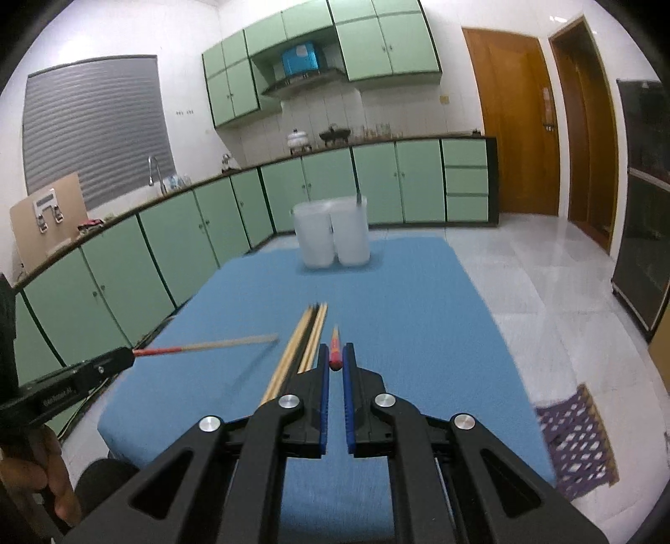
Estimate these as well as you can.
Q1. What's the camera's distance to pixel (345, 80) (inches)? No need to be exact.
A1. ~78 inches

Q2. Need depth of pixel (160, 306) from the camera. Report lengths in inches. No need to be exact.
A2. ~54 inches

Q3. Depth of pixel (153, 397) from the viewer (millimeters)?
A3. ~280 millimeters

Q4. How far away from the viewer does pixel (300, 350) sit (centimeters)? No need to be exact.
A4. ~33 centimeters

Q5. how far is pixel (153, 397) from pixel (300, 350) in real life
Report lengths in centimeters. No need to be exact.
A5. ~24 centimeters

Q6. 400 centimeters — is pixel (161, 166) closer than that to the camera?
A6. Yes

